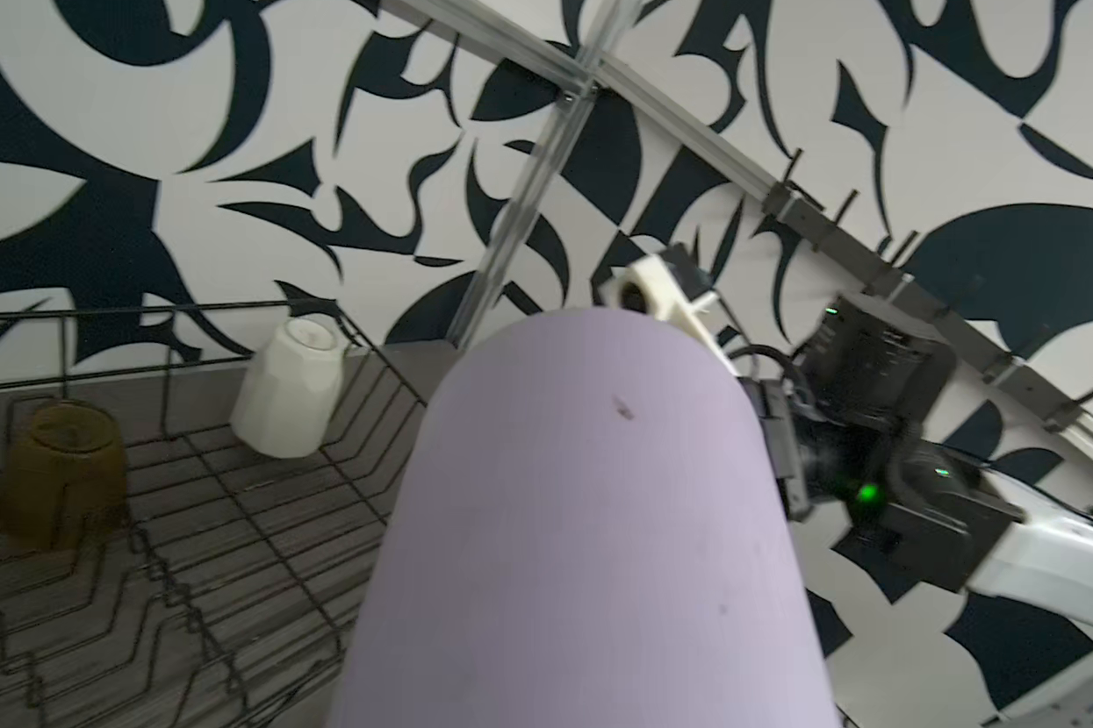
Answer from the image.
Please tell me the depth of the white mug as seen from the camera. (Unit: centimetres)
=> The distance between the lens and the white mug is 53.1 cm.
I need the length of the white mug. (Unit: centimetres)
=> Taking its longest dimension, the white mug measures about 13.3 cm.
